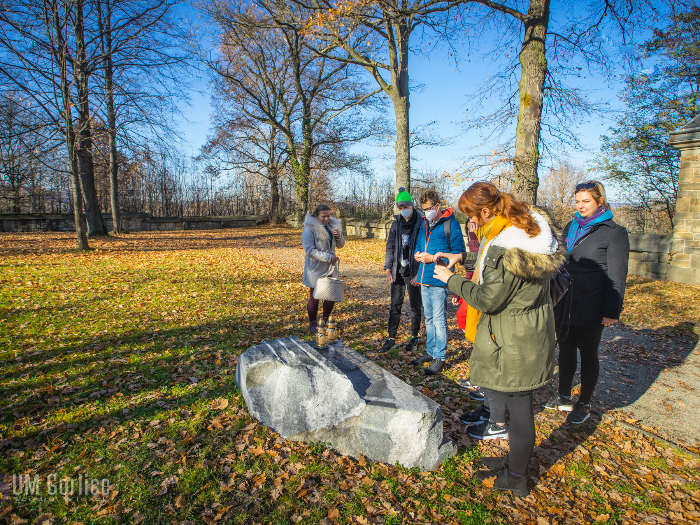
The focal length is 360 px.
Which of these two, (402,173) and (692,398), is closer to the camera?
(692,398)

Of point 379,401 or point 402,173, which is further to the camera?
point 402,173

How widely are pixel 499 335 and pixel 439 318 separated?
1.89 meters

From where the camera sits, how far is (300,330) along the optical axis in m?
5.65

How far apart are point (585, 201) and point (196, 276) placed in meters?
8.47

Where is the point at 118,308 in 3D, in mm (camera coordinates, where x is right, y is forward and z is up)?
(-3979, 6333, -784)

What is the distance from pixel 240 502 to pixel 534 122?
8755 millimetres

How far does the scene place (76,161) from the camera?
1151 centimetres

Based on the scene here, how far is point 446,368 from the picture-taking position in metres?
4.47

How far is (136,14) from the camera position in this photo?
1211 cm

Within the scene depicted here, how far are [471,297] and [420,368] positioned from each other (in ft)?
7.83

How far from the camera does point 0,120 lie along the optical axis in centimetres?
1051

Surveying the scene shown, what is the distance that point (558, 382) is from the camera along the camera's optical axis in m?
4.15

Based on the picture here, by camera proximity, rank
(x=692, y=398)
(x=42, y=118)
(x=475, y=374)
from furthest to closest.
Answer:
(x=42, y=118)
(x=692, y=398)
(x=475, y=374)

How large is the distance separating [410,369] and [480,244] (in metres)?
2.34

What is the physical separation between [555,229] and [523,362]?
833 mm

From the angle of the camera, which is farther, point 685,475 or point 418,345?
point 418,345

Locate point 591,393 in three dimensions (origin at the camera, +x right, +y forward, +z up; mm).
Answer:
(2156, 3210, -1169)

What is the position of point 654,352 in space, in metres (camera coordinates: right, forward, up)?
(4.23, 4.99, -1.25)

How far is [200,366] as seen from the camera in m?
4.34

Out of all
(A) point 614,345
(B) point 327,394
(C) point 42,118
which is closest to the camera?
(B) point 327,394

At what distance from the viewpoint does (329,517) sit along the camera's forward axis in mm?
2340

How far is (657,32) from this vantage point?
13.3 metres
